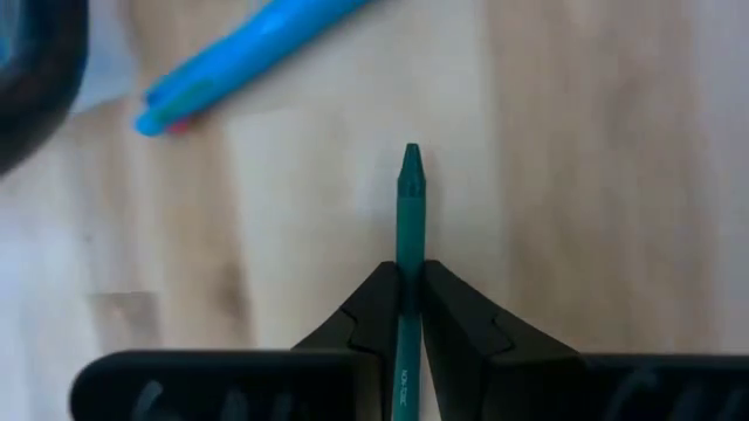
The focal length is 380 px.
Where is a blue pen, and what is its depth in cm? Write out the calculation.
Position in the image: (289, 21)
Opposite edges: (231, 32), (259, 74)
Apparent size = √((259 - 231)² + (74 - 32)²) = 50 px
Actual size ≈ 1.5 cm
Depth = focal length · actual size / apparent size = 380 · 1.5 / 50 = 11.4 cm
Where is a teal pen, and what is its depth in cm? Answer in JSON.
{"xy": [412, 180], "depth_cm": 10.4}
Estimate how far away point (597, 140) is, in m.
0.096
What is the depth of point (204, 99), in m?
0.121
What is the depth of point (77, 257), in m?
0.159
